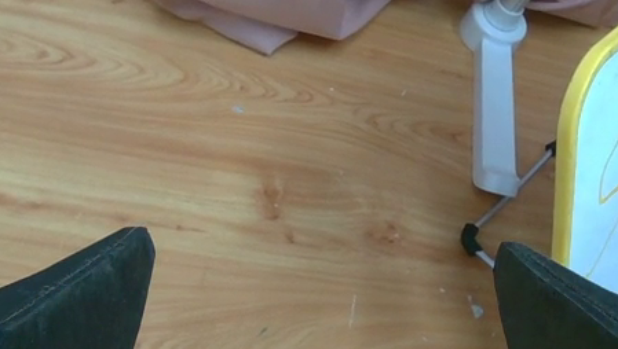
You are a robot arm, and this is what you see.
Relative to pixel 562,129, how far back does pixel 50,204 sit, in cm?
Roughly 17.3 centimeters.
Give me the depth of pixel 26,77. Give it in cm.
Roughly 42.9 centimeters.
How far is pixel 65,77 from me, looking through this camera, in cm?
Roughly 43.6 centimeters.
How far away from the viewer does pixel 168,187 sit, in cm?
Roughly 41.4 centimeters.
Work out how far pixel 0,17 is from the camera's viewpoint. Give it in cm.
Roughly 44.7 centimeters.
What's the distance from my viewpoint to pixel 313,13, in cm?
Roughly 44.6 centimeters.
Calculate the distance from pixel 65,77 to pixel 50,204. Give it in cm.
Roughly 10.2 centimeters.
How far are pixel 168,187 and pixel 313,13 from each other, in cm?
Roughly 16.7 centimeters.
